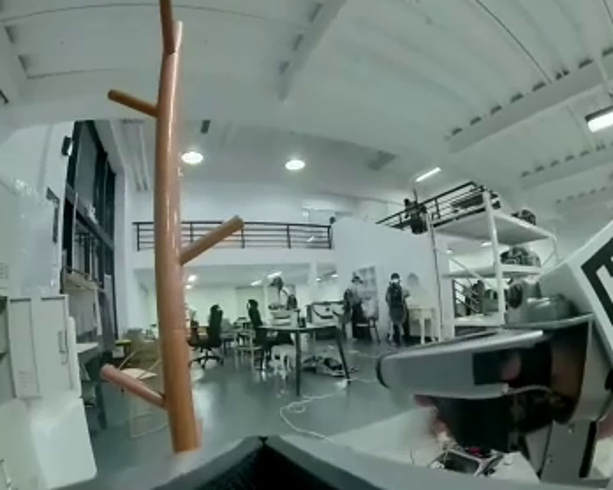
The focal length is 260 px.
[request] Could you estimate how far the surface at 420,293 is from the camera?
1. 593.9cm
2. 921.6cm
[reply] 1. 593.9cm
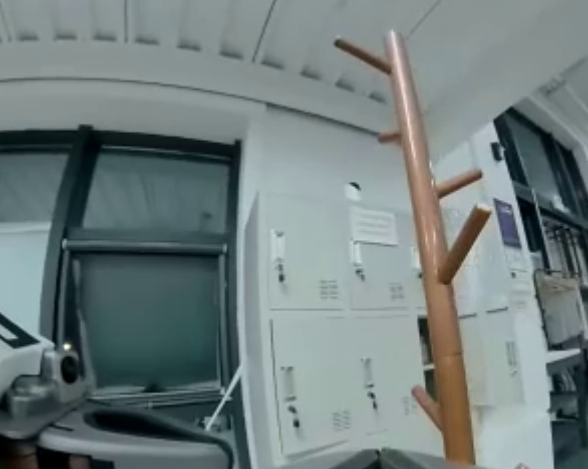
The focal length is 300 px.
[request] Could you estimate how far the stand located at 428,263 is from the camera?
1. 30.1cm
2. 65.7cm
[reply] 1. 30.1cm
